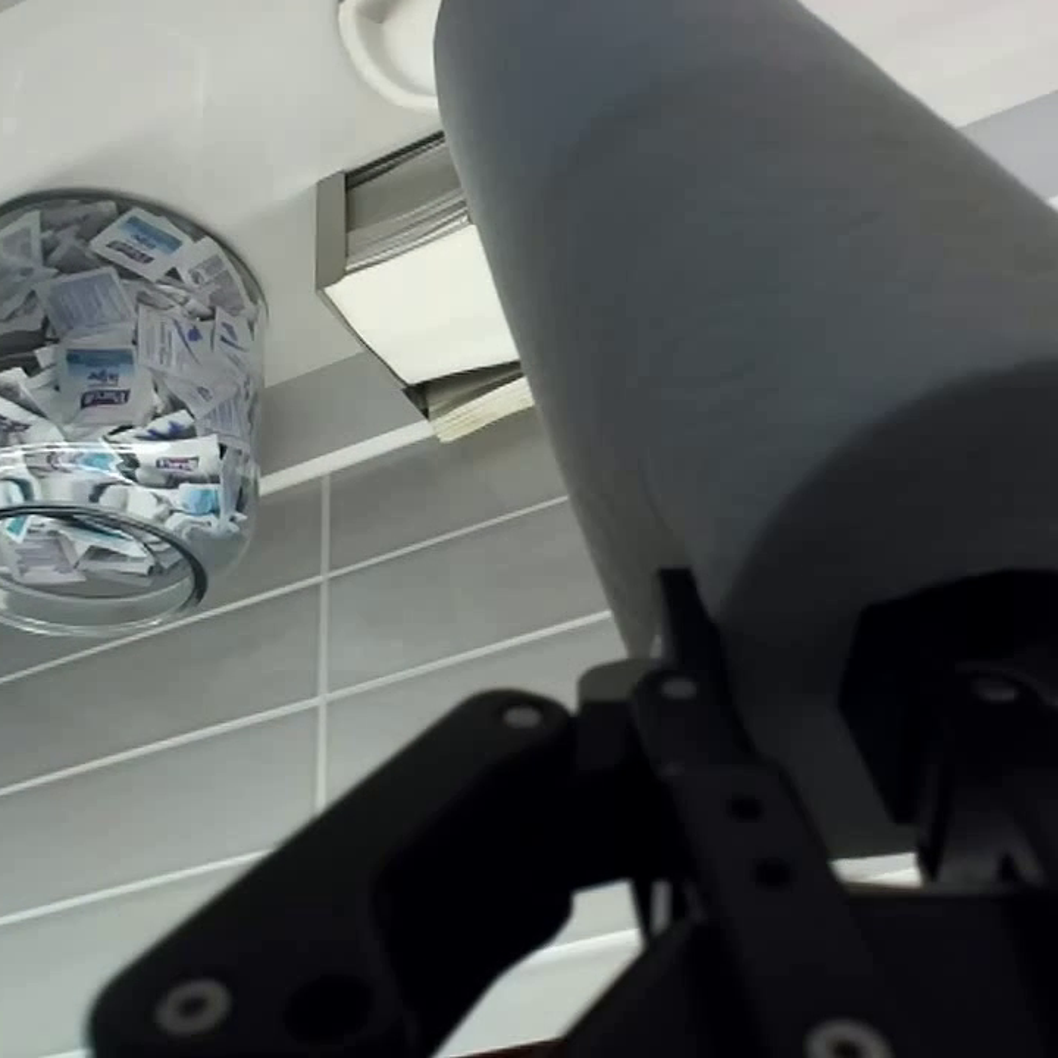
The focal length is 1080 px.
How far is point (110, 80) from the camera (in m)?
0.687
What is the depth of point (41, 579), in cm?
76.2
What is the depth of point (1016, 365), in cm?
12.7
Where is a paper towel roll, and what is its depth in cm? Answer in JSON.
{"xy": [877, 398], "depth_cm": 13.0}
